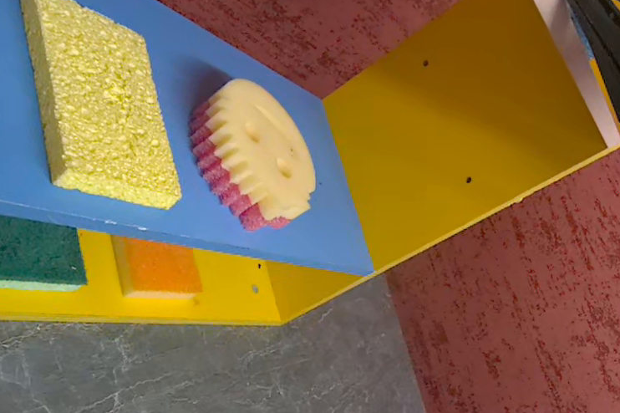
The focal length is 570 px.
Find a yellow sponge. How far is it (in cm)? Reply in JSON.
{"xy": [108, 142], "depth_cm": 32.9}
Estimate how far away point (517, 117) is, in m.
0.524
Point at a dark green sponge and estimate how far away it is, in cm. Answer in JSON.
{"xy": [24, 253], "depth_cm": 39.8}
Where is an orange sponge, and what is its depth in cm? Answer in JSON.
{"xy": [158, 267], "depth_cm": 49.5}
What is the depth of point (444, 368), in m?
0.938
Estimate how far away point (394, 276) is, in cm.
100.1
